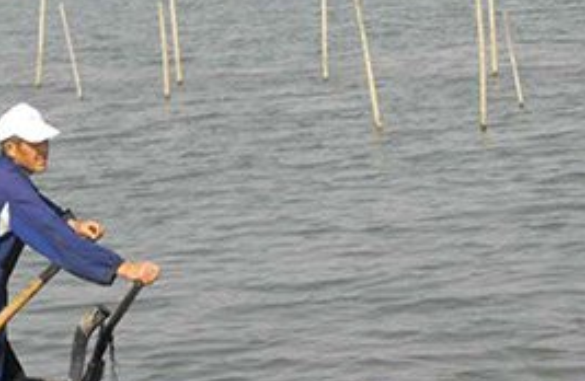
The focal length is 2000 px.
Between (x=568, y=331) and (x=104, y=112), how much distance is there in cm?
1906

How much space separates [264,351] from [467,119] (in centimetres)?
1335

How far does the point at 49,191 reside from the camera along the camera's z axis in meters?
23.7

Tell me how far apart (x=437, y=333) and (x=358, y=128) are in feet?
43.2

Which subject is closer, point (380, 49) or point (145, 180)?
point (145, 180)

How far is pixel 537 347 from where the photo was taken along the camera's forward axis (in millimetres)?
13170

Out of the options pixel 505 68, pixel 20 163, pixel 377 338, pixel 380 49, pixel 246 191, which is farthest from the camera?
pixel 380 49

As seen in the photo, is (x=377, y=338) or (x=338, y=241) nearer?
(x=377, y=338)

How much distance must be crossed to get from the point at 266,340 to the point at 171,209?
7.24 m

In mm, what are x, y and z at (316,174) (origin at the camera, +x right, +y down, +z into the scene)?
(274, -187, 22703)

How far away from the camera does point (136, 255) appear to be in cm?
1852

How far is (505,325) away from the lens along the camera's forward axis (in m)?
13.8

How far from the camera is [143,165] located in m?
24.9

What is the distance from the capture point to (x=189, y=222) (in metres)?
19.9

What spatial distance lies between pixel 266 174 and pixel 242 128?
5206 millimetres

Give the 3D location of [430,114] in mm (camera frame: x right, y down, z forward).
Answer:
(1914, -1049, 27656)

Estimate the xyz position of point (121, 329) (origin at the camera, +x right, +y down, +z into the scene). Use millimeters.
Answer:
(-1251, 1020, 14673)

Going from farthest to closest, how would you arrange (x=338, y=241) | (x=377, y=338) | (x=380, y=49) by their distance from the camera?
(x=380, y=49), (x=338, y=241), (x=377, y=338)

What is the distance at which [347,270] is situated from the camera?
647 inches

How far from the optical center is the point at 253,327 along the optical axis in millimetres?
14422

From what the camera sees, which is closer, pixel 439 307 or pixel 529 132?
pixel 439 307

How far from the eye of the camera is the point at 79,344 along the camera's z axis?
1056 centimetres

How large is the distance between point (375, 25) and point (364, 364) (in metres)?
35.6
